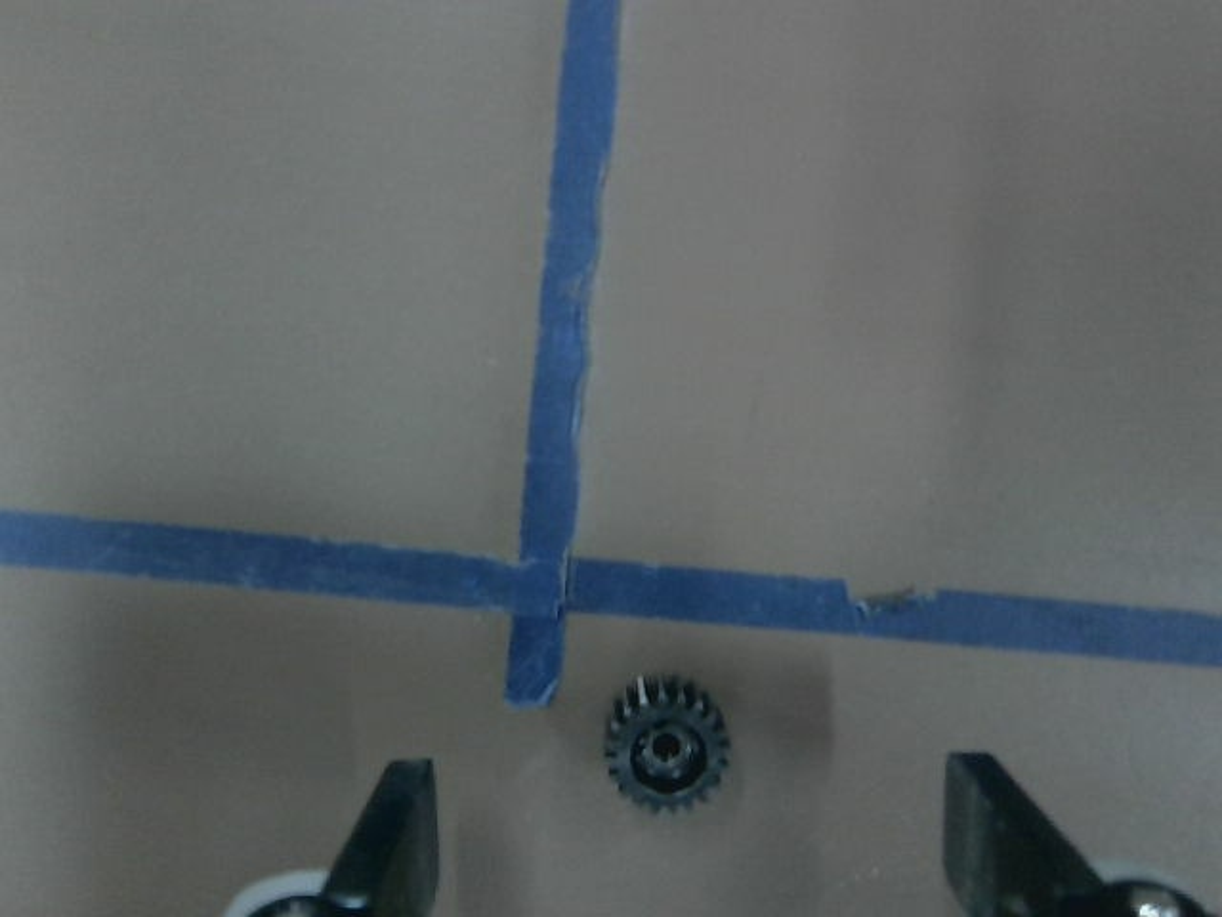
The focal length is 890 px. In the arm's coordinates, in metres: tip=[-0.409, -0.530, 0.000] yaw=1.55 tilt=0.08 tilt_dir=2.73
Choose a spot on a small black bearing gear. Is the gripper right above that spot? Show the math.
Small black bearing gear: pixel (669, 744)
Going straight down, the gripper lands at: (684, 778)
Offset right in the image ≈ -0.002 m
Offset up in the image ≈ 0.006 m
Image right, in the arm's axes = (cos(yaw), sin(yaw)) = (cos(1.55), sin(1.55)) = (0.021, 1.000)
Image up, in the arm's axes = (-sin(yaw), cos(yaw)) = (-1.000, 0.021)
Move = offset right * image right + offset up * image up = -0.002 * (0.021, 1.000) + 0.006 * (-1.000, 0.021) = (-0.006, -0.002) m
New position = tip + move = (-0.409, -0.530) + (-0.006, -0.002) = (-0.415, -0.532) m
Length of the move = sqrt((-0.006)^2 + (-0.002)^2) = 0.006 m
Lined up (within 0.02 m)? 0.006 < 0.02, so yes
